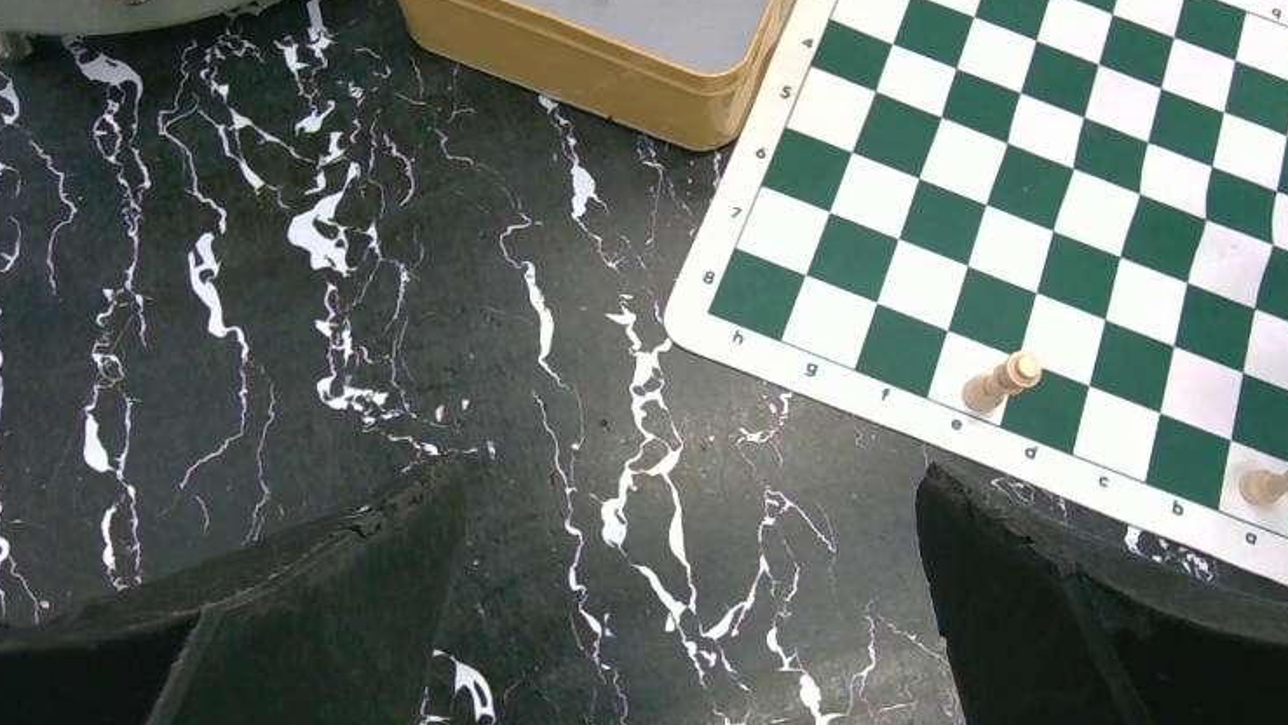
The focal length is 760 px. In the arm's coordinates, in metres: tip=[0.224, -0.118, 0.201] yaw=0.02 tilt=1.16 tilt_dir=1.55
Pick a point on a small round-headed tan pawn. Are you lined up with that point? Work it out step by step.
Small round-headed tan pawn: at (1015, 375)
Spot straight below the gripper: (654, 545)
Error right in the image ~ 0.148 m
Error up in the image ~ 0.067 m
Image right, in the arm's axes = (cos(yaw), sin(yaw)) = (cos(0.02), sin(0.02)) = (1.000, 0.020)
Image up, in the arm's axes = (-sin(yaw), cos(yaw)) = (-0.020, 1.000)
Move = error right * image right + error up * image up = 0.148 * (1.000, 0.020) + 0.067 * (-0.020, 1.000) = (0.147, 0.070) m
Target = tip + move = (0.224, -0.118) + (0.147, 0.070) = (0.371, -0.048) m
Length of the move = sqrt(0.147**2 + 0.070**2) = 0.163 m
Lined up (within 0.02 m)? 0.163 >= 0.02, so no
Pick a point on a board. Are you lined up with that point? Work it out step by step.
Board: at (1055, 169)
Spot straight below the gripper: (654, 545)
Error right in the image ~ 0.206 m
Error up in the image ~ 0.193 m
Image right, in the arm's axes = (cos(yaw), sin(yaw)) = (cos(0.02), sin(0.02)) = (1.000, 0.020)
Image up, in the arm's axes = (-sin(yaw), cos(yaw)) = (-0.020, 1.000)
Move = error right * image right + error up * image up = 0.206 * (1.000, 0.020) + 0.193 * (-0.020, 1.000) = (0.202, 0.197) m
Target = tip + move = (0.224, -0.118) + (0.202, 0.197) = (0.426, 0.079) m
Length of the move = sqrt(0.202**2 + 0.197**2) = 0.282 m
Lined up (within 0.02 m)? 0.282 >= 0.02, so no
